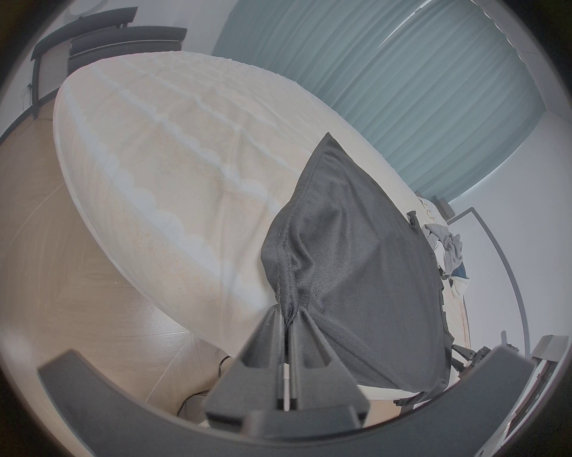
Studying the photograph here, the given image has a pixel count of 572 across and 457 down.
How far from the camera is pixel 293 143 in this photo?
239 mm

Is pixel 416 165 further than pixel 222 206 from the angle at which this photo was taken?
Yes

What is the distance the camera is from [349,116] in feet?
3.931

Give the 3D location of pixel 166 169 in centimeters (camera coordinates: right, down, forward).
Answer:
(-9.9, -5.0, 10.5)

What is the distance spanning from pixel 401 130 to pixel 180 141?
175.8cm

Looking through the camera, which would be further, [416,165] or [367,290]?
[416,165]

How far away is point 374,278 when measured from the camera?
0.557 ft

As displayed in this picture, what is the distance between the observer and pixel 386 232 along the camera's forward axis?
25.0 cm

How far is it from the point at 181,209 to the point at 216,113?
16.9 cm

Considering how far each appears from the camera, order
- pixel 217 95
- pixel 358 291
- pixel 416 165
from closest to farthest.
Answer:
pixel 358 291
pixel 217 95
pixel 416 165

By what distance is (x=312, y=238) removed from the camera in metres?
0.144

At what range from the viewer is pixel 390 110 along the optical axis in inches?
40.32

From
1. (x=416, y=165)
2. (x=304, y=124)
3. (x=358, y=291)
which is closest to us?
(x=358, y=291)

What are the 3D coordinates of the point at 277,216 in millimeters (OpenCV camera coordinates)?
(-7, -11, 140)

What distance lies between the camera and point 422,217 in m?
0.743

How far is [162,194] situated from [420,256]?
0.516 metres

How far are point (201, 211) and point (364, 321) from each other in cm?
18.0

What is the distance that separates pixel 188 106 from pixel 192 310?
0.784ft

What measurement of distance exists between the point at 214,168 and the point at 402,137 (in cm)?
175.6

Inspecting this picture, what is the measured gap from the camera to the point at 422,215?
30.11 inches

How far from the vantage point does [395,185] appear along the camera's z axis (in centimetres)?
62.0

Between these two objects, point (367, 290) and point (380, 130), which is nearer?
point (367, 290)

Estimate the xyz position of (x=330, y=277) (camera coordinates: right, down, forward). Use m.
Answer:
(0.042, 0.044, 0.134)
